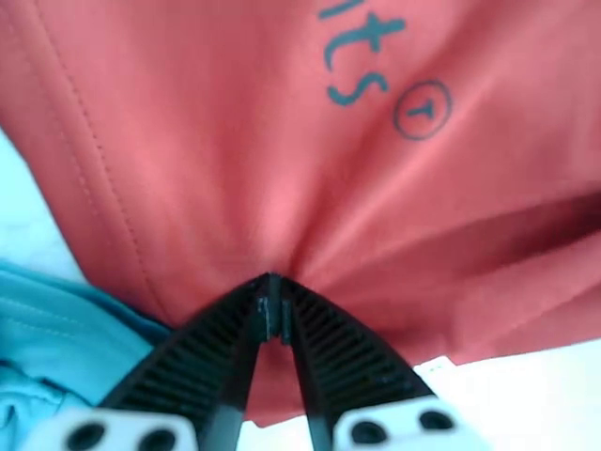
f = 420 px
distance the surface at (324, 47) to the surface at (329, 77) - 0.7 cm
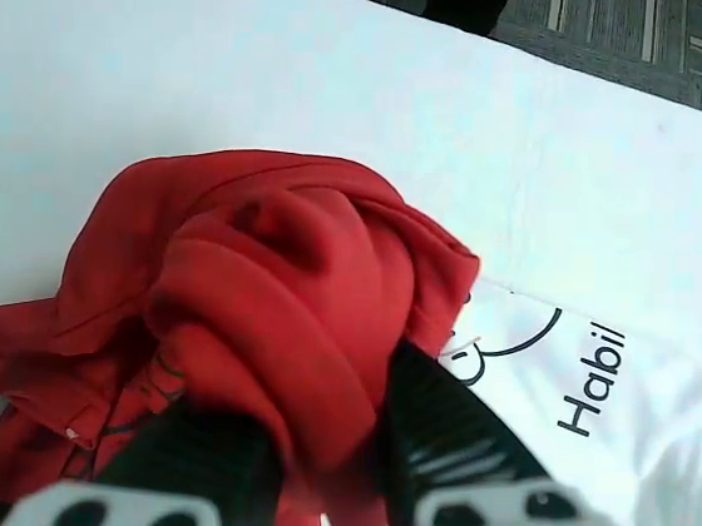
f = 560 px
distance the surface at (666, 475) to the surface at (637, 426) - 2.7 cm
